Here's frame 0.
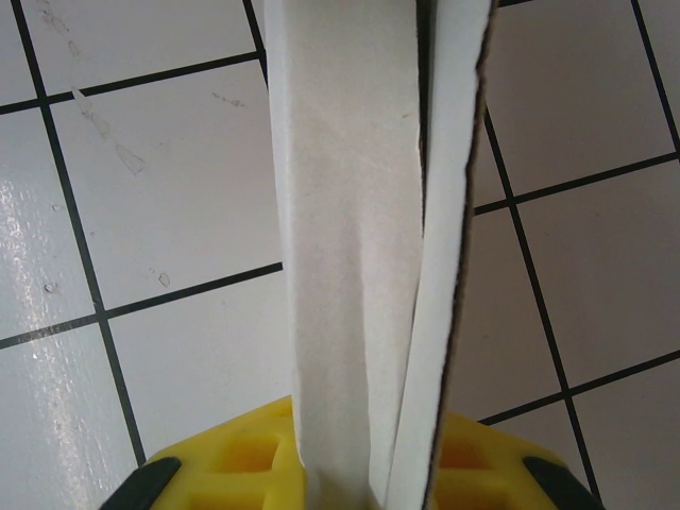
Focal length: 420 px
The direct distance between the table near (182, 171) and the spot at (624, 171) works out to 0.222 metres.
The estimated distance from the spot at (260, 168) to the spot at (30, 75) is 0.110 metres.
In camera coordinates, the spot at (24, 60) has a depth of 0.186 metres.
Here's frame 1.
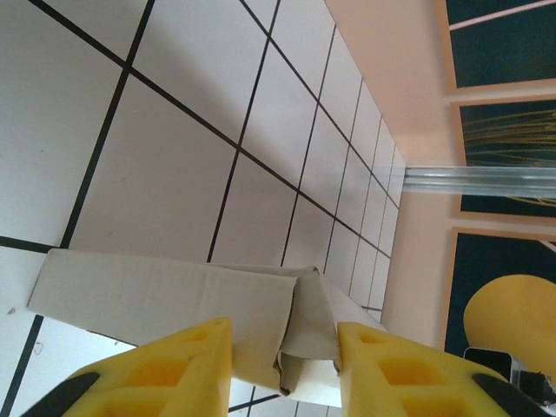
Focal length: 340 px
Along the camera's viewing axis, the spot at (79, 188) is 0.166 metres out.
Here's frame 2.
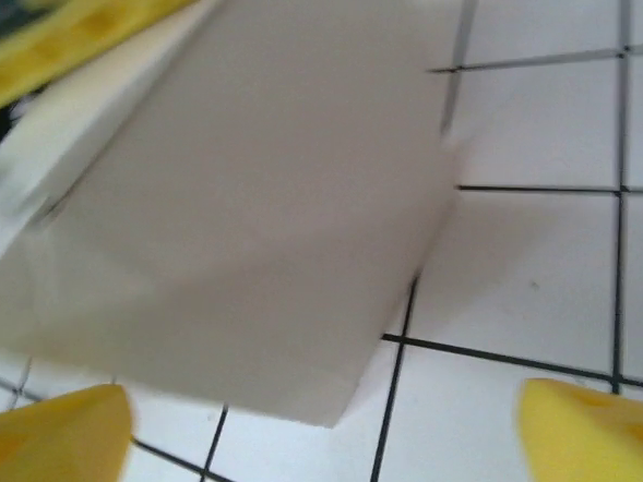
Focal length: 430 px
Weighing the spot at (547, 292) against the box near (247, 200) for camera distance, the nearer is the box near (247, 200).
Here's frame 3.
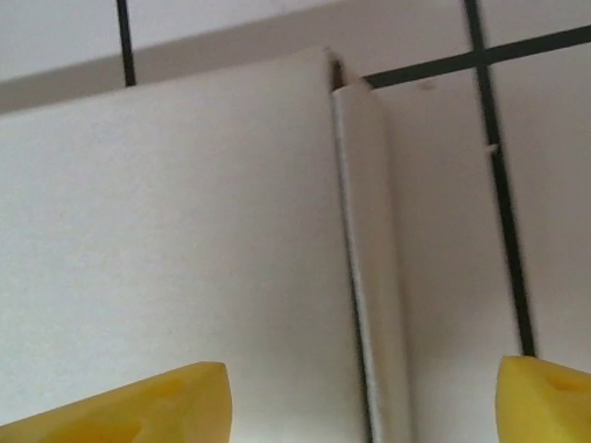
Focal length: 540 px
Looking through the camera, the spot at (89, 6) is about 0.169 metres away.
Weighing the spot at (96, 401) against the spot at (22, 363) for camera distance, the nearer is the spot at (96, 401).
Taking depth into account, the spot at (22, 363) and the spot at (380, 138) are 0.135 metres apart.
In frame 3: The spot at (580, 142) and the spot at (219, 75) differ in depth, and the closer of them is the spot at (580, 142).
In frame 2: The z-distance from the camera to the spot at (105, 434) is 0.083 metres.
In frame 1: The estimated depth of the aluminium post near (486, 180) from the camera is 0.640 metres.
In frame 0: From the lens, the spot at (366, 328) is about 0.062 metres away.
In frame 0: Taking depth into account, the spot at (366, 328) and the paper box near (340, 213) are 0.018 metres apart.
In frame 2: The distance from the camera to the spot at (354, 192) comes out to 0.166 metres.
